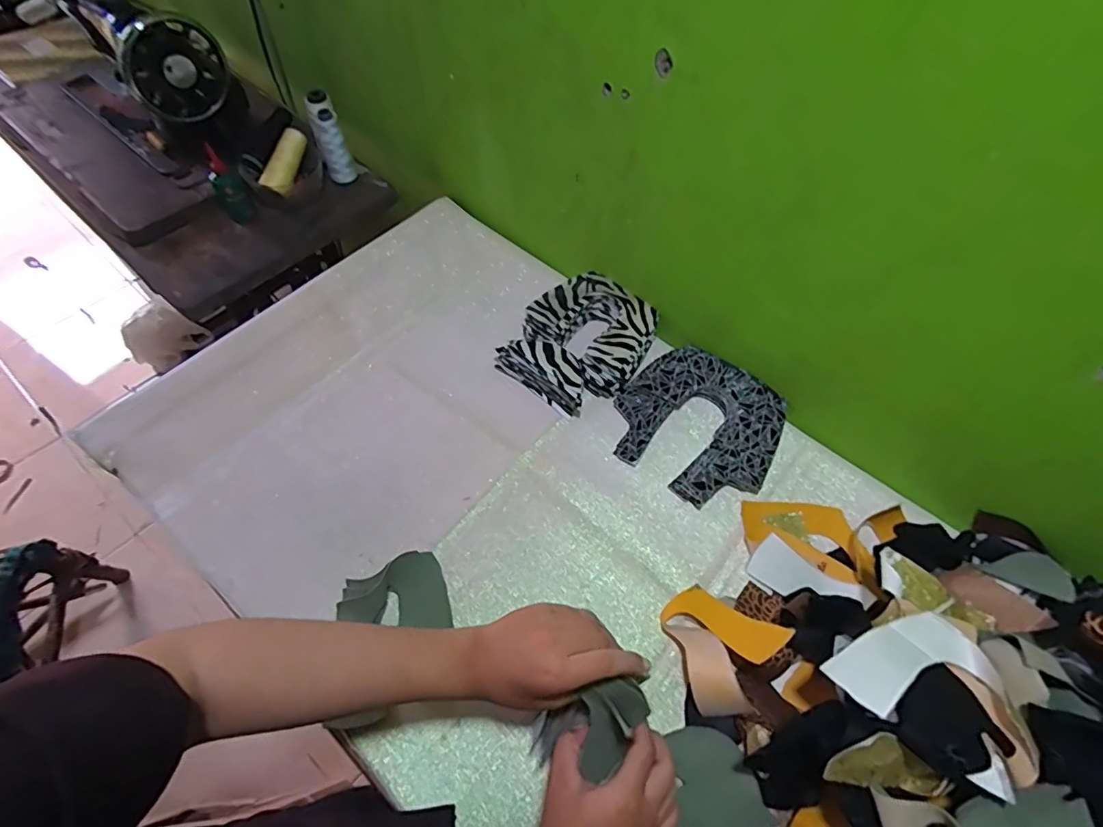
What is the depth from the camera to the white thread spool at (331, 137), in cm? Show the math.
Opposite edges: (311, 90), (349, 184)
Physical size across the line of sight: about 16.6 cm
Size in pixels = sqrt((349 - 311)^2 + (184 - 90)^2) = 101 px
Focal length: about 540 px
Distance = focal length * physical size / size in pixels = 540 * 16.6 / 101 = 88.8 cm
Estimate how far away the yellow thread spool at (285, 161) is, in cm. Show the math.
Opposite edges: (302, 132), (271, 191)
Physical size across the line of sight: about 10.5 cm
Size in pixels = sqrt((302 - 271)^2 + (191 - 132)^2) = 67 px
Distance = focal length * physical size / size in pixels = 540 * 10.5 / 67 = 84.6 cm
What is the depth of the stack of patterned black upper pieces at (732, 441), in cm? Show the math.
Opposite edges: (622, 387), (765, 479)
Physical size across the line of sight: about 21.1 cm
Size in pixels = sqrt((765 - 622)^2 + (479 - 387)^2) = 170 px
Distance = focal length * physical size / size in pixels = 540 * 21.1 / 170 = 67.0 cm
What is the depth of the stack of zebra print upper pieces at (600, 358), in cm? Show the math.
Opposite edges: (620, 284), (541, 398)
Physical size across the line of sight: about 18.6 cm
Size in pixels = sqrt((620 - 541)^2 + (398 - 284)^2) = 139 px
Distance = focal length * physical size / size in pixels = 540 * 18.6 / 139 = 72.3 cm
